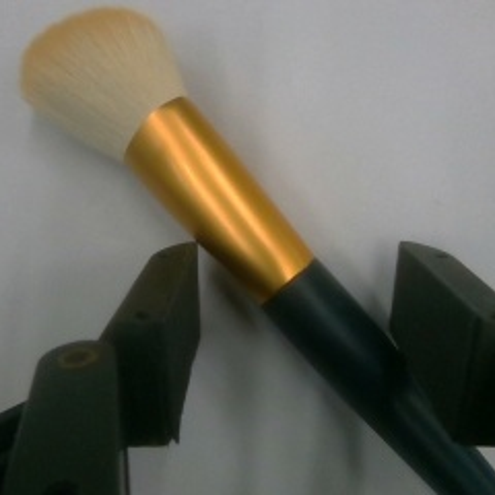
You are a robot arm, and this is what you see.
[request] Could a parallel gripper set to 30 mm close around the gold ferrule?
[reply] Yes
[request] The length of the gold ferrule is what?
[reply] 42 mm
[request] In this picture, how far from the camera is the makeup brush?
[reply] 88 mm
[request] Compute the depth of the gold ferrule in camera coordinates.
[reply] 86 mm
